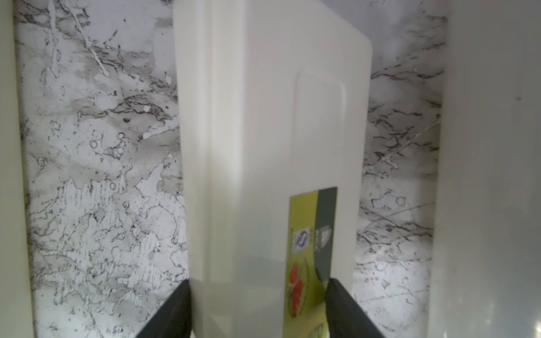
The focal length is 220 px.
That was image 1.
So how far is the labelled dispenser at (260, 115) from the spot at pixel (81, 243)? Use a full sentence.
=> The real-world distance between the labelled dispenser at (260, 115) and the spot at pixel (81, 243) is approximately 177 mm.
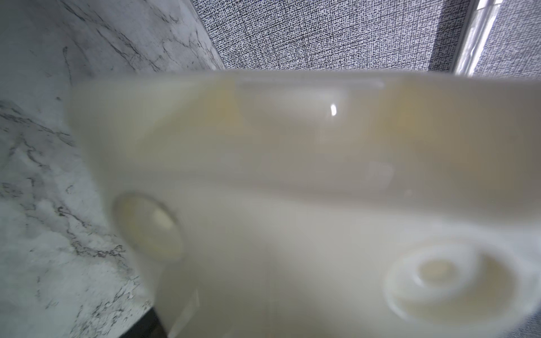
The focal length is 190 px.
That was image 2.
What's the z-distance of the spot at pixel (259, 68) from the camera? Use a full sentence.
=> The distance between the lens and the spot at pixel (259, 68) is 473 mm.
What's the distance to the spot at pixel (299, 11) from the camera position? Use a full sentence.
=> The camera's distance to the spot at pixel (299, 11) comes out to 384 mm.
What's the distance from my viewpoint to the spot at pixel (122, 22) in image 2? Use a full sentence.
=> The depth at the spot at pixel (122, 22) in image 2 is 242 mm.
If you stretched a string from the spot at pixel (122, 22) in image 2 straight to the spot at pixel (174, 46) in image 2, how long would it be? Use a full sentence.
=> The 3D distance between the spot at pixel (122, 22) in image 2 and the spot at pixel (174, 46) in image 2 comes to 78 mm.
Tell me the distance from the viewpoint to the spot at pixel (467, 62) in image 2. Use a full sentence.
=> The distance from the camera to the spot at pixel (467, 62) in image 2 is 355 mm.
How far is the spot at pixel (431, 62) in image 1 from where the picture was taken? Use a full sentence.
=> Measured from the camera, the spot at pixel (431, 62) in image 1 is 128 mm away.
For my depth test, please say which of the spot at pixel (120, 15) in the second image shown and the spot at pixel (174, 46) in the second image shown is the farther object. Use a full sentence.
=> Comparing how far the spot at pixel (120, 15) in the second image shown and the spot at pixel (174, 46) in the second image shown are from the camera, the farther is the spot at pixel (174, 46) in the second image shown.
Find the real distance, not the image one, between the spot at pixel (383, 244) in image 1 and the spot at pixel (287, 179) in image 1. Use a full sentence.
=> The spot at pixel (383, 244) in image 1 and the spot at pixel (287, 179) in image 1 are 102 mm apart.
